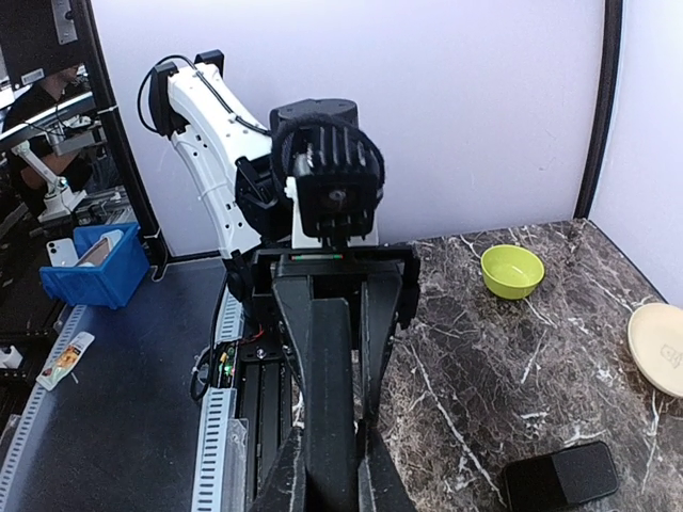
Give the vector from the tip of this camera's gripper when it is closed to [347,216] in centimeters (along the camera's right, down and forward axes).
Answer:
(0.7, -7.1, 8.0)

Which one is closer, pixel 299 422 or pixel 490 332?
pixel 299 422

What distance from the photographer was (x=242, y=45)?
533 millimetres

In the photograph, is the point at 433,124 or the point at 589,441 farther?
the point at 433,124

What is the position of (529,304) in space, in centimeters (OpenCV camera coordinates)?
(33.6, 8.1, 55.6)

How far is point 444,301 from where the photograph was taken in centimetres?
59.1

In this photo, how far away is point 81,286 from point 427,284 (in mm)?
675

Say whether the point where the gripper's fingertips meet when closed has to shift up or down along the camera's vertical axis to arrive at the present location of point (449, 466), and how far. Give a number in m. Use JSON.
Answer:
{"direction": "down", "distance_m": 0.197}

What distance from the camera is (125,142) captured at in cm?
59.5

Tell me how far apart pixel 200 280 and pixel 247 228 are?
27.2cm

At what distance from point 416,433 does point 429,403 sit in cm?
4.7

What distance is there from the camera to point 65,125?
639 mm

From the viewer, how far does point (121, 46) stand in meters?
0.495

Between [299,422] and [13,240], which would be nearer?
[299,422]

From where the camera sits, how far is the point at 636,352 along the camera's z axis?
1.384 feet

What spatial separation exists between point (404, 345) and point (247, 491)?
304mm

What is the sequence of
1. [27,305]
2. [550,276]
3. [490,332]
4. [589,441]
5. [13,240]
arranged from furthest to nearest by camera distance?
[13,240], [27,305], [550,276], [490,332], [589,441]

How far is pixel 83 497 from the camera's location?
0.344 metres

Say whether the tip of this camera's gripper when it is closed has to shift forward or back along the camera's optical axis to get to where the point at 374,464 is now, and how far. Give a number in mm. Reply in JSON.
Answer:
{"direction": "back", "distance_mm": 21}

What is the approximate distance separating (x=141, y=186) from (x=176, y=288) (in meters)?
0.219

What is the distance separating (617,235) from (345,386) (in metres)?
0.875

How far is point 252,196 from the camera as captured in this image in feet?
1.055

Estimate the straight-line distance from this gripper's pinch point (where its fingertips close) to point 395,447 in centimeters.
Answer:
36.6

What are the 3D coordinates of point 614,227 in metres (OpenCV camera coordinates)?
(0.655, -0.067, 0.673)

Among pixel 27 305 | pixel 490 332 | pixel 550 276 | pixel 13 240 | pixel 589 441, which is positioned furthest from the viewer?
pixel 13 240

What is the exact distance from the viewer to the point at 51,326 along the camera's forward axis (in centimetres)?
62.0

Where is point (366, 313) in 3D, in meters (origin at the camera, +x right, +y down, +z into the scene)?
(0.018, 0.029, 0.185)
